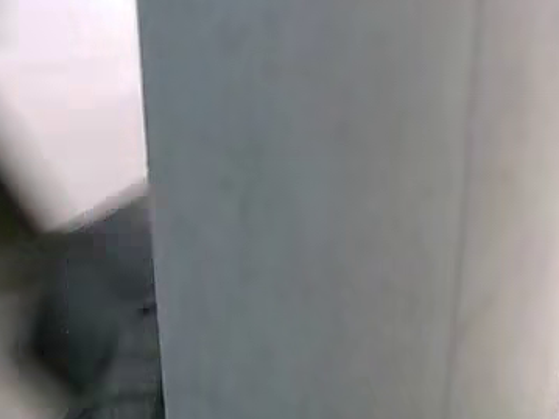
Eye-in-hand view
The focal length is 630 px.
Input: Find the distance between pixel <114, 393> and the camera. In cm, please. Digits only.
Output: 6.8
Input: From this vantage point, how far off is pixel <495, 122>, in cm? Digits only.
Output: 5.1
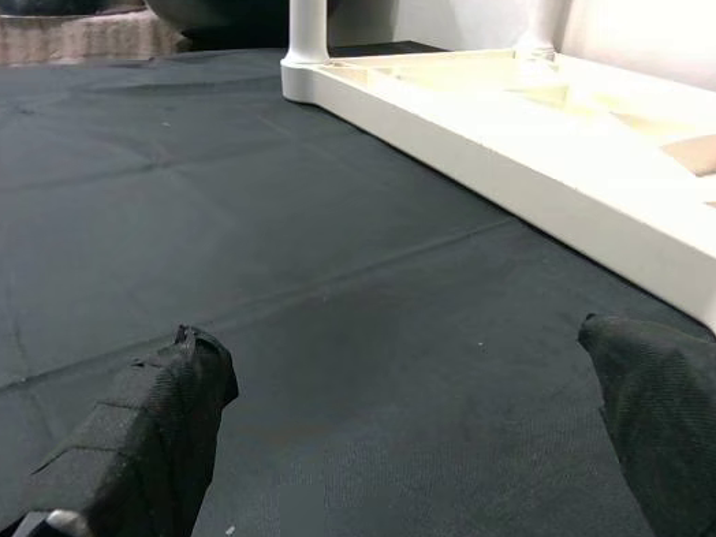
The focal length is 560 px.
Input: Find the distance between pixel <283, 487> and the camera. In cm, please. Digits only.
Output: 17.0
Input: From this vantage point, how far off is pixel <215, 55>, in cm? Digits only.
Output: 72.6
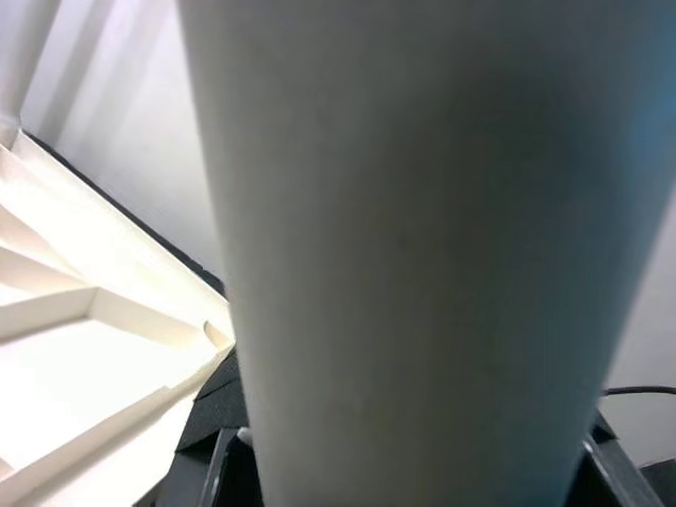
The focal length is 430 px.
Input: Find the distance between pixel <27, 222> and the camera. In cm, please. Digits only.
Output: 45.0
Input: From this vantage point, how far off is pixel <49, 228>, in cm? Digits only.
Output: 46.2
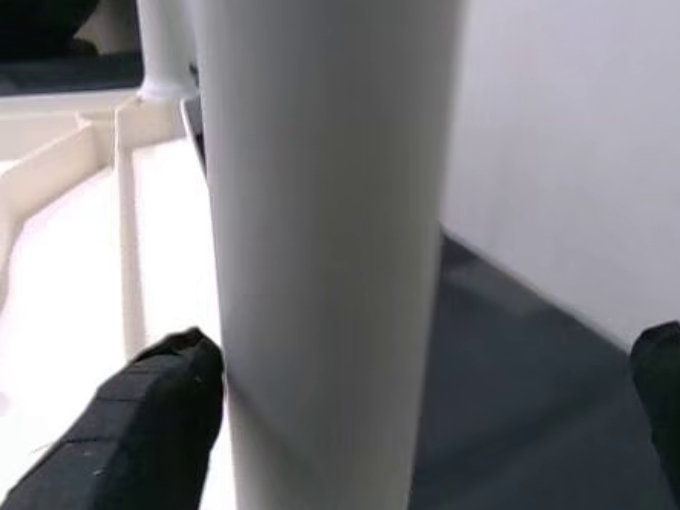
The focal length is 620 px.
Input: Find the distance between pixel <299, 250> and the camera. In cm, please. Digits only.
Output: 7.7
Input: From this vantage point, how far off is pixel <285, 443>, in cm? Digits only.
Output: 9.0
